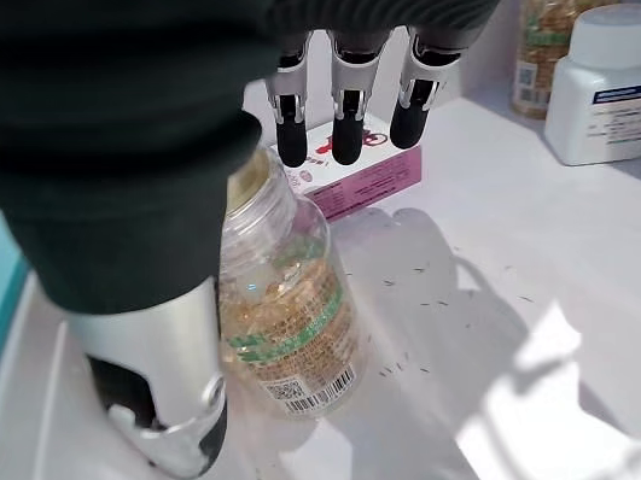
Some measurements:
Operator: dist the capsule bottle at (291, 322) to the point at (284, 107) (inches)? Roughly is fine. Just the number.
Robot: 3
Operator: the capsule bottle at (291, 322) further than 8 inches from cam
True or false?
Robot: False
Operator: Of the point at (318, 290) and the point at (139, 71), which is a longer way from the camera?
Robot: point at (318, 290)
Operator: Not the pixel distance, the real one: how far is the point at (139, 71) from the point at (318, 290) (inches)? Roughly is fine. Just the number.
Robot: 3
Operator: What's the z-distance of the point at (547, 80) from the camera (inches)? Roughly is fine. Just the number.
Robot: 8
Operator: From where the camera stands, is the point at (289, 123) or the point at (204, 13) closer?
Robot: point at (204, 13)
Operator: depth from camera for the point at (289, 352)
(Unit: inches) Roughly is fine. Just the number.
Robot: 5
